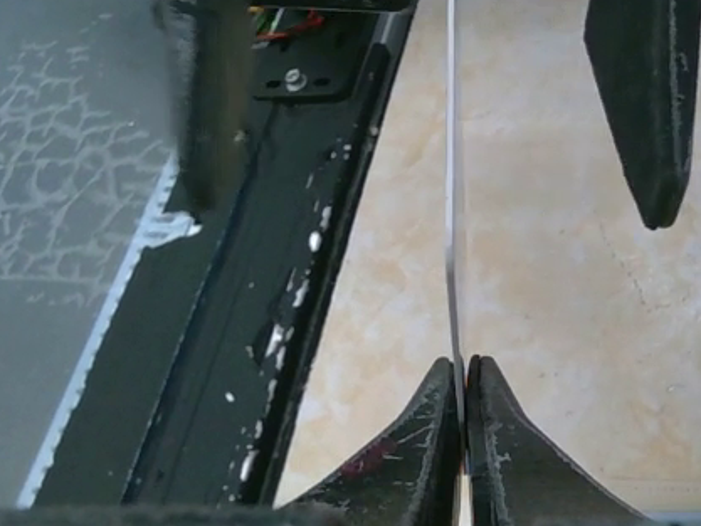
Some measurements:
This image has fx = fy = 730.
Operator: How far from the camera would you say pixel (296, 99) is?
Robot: roughly 47.1 centimeters
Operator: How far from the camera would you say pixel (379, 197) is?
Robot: roughly 41.5 centimeters
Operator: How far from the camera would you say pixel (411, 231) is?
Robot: roughly 39.4 centimeters
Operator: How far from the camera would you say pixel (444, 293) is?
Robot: roughly 36.6 centimeters
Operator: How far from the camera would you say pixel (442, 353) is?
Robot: roughly 34.9 centimeters
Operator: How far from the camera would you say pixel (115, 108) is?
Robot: roughly 54.6 centimeters
